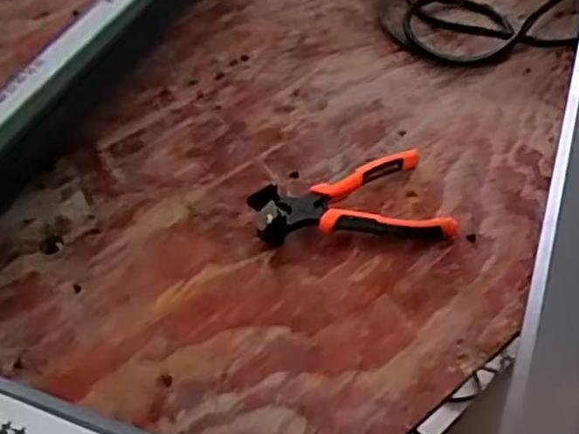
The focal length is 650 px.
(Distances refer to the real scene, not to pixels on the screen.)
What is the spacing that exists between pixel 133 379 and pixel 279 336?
108mm

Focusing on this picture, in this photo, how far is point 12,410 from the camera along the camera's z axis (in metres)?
0.380

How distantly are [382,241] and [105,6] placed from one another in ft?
1.112

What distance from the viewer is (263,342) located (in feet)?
1.606

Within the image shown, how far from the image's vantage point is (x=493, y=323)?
493 millimetres

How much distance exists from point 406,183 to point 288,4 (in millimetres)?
314

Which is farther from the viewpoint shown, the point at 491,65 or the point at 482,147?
the point at 491,65

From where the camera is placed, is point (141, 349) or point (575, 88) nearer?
point (141, 349)

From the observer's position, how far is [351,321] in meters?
0.494

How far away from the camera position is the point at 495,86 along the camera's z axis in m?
0.680

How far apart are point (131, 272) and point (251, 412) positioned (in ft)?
0.499

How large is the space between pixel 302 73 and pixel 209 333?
0.317 metres

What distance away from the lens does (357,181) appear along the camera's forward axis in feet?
1.901

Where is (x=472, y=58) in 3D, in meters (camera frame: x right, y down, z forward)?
(0.204, -0.177, 0.710)

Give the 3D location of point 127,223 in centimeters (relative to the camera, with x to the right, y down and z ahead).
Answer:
(-13.6, 0.5, 56.7)

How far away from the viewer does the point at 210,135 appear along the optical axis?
24.79 inches

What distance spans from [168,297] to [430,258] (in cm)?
21.1

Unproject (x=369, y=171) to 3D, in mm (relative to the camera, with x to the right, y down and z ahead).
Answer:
(72, -41, 580)

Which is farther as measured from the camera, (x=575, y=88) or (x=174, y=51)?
(x=174, y=51)

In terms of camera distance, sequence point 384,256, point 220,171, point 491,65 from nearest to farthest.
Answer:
point 384,256 → point 220,171 → point 491,65

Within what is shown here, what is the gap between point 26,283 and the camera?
0.533m

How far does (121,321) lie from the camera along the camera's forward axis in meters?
0.499

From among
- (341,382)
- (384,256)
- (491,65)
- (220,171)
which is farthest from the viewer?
(491,65)
